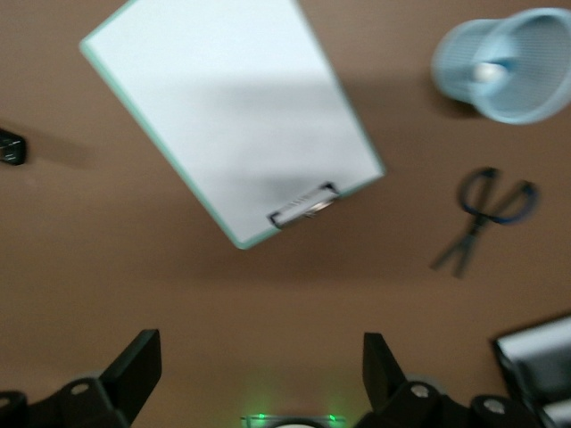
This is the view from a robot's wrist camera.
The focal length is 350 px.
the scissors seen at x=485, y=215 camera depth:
45.4 cm
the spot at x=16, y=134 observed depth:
42.4 cm
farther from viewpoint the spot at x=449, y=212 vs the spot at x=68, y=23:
the spot at x=449, y=212
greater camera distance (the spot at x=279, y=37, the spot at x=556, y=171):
the spot at x=556, y=171
